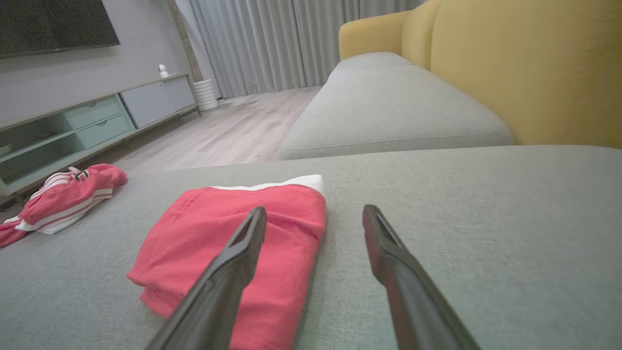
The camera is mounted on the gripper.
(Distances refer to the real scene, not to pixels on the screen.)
How long would a straight line from pixel (80, 93) to pixel (117, 13) be? A rough figure will do. Answer: Somewhere around 95 cm.
How long would a straight line from the low cabinet at (98, 116) to pixel (251, 231) be? A rough figure will do. Answer: Somewhere around 244 cm.
How long would a straight line from pixel (85, 118) to pixel (57, 137) be? A rough figure will do. Answer: Somewhere around 24 cm.
How long would a straight line from pixel (336, 246) to pixel (334, 54) be? A rough figure will do. Answer: Somewhere around 367 cm.
Depth estimate for the low cabinet at (98, 116), please. A rough figure will do. Answer: Approximately 180 cm.
